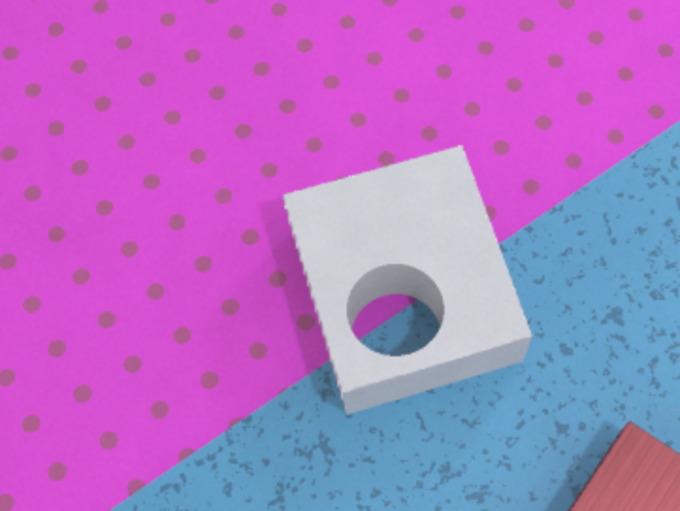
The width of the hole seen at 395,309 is 1.5 in.
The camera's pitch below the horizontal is 67 deg.
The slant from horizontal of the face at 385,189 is 0 deg.
